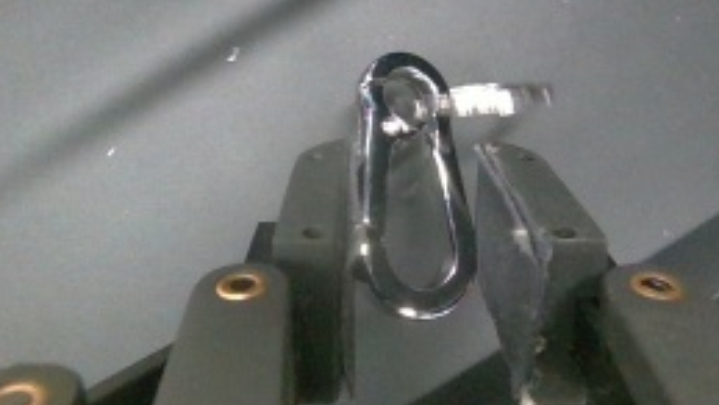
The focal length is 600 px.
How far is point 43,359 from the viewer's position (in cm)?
13.0

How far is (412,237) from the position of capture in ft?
0.371

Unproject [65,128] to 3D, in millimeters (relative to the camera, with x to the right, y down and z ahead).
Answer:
(-63, -16, 127)

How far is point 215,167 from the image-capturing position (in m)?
0.130

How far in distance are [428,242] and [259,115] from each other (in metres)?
0.046

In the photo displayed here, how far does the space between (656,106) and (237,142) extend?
9.4 cm

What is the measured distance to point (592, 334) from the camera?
0.075 meters

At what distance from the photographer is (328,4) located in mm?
129

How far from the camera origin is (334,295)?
7.9 cm

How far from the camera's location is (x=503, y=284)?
0.297 ft

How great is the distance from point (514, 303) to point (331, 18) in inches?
2.94

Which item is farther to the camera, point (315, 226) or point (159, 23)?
point (159, 23)

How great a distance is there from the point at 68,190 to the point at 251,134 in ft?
0.133

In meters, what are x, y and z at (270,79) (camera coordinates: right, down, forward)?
(-0.019, -0.027, 0.129)

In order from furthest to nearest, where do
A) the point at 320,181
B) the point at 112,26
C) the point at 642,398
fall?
the point at 112,26 > the point at 320,181 > the point at 642,398

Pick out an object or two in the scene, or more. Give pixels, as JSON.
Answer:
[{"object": "clear plastic carabiner clip", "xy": [409, 187]}]

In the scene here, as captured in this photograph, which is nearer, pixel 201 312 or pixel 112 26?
pixel 201 312

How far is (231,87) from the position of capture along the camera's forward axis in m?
0.129
